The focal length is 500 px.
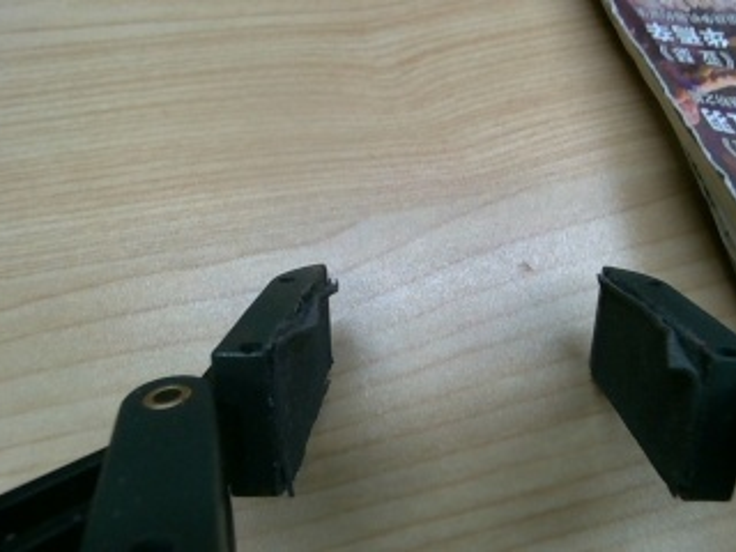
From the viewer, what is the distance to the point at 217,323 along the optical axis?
11.4 centimetres

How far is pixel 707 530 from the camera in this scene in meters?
0.087

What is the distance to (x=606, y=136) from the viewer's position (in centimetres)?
12.4

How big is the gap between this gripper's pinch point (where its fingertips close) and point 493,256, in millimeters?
14

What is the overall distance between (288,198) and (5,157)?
0.076 m

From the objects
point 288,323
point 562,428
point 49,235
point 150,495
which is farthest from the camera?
point 49,235

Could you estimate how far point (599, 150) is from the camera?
0.401 ft

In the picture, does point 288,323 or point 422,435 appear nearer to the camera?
point 288,323

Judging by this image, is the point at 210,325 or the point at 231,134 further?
the point at 231,134

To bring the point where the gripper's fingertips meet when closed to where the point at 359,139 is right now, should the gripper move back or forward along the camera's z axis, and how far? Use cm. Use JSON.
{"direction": "forward", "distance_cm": 1.9}

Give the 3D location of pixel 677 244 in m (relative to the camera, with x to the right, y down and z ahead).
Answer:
(0.072, -0.007, 0.110)

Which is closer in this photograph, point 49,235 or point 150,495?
point 150,495

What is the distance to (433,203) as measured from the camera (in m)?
0.121

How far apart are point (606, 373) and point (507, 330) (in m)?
0.022

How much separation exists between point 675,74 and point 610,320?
0.086 m

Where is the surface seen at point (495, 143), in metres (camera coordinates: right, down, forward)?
(0.033, -0.034, 0.126)

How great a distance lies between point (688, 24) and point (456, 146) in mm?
80

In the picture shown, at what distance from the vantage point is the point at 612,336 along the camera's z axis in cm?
8.1

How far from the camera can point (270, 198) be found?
0.125 meters

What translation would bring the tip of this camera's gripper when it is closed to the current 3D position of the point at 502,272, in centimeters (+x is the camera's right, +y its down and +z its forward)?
(1.0, -0.7, 0.1)

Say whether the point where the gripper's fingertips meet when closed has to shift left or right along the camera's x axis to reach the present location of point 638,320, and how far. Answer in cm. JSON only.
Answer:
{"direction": "right", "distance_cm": 2.1}

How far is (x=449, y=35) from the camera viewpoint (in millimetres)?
142

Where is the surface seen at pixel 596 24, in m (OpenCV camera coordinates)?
(0.067, -0.074, 0.140)

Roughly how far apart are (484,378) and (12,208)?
12.2 centimetres

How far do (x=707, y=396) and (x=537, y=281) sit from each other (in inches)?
2.04

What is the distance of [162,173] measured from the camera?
131 mm

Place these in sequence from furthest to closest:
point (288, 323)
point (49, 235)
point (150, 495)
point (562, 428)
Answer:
1. point (49, 235)
2. point (562, 428)
3. point (288, 323)
4. point (150, 495)
